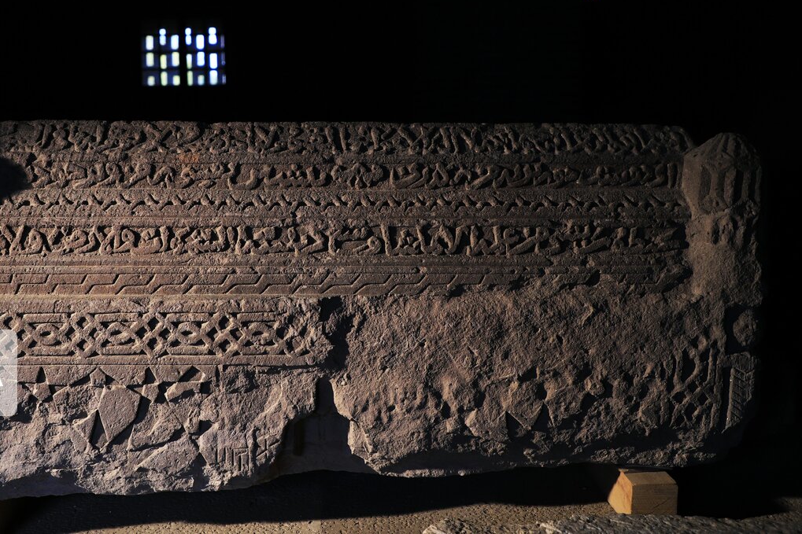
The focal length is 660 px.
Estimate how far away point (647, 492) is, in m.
1.986
